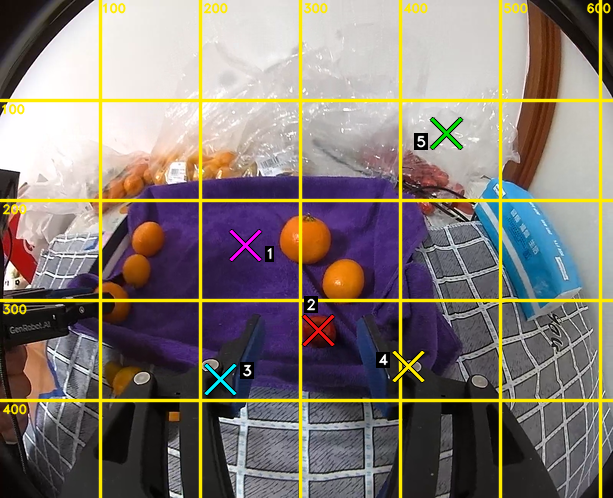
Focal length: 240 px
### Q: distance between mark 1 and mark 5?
0.327 meters

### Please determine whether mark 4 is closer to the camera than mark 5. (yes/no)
yes

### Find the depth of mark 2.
0.154 meters

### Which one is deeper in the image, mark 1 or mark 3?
mark 1

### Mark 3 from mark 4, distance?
0.063 meters

